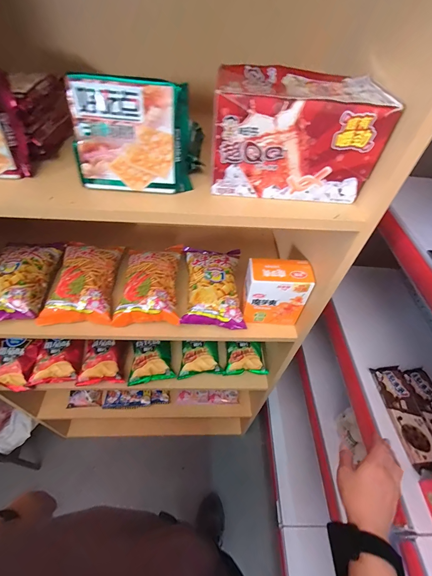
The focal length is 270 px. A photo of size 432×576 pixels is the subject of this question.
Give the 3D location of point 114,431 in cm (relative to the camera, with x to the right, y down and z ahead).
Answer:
(-47.2, 66.9, 126.8)

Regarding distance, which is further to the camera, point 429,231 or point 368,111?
point 429,231

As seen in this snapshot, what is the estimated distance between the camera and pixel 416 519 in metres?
0.509

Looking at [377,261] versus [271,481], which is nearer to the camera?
[377,261]

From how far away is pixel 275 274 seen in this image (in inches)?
20.68

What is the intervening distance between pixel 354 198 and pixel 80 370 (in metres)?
0.806

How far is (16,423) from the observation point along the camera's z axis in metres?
1.055

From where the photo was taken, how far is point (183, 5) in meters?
0.756

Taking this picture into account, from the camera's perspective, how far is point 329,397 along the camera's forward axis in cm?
90.3

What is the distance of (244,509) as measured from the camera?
1125mm

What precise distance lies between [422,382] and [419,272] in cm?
33.3

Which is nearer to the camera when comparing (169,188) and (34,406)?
(169,188)

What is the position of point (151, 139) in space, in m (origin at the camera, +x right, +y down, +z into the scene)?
(-0.081, -0.185, 0.340)

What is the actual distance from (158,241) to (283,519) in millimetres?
1120

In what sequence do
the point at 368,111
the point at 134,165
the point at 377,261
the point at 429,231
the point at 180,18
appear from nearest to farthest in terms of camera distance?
the point at 368,111, the point at 134,165, the point at 429,231, the point at 180,18, the point at 377,261

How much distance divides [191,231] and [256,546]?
1180 mm

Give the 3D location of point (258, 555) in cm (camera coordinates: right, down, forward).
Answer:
(15.8, 98.1, 99.8)

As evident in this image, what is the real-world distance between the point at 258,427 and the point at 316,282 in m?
1.046

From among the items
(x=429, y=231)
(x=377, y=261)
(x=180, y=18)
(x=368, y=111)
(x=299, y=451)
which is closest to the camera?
(x=368, y=111)

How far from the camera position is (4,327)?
1.879 ft

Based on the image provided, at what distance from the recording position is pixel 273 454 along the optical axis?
3.915 ft

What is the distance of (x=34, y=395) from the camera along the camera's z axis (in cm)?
99.4

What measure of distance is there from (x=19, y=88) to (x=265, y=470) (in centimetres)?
142.5
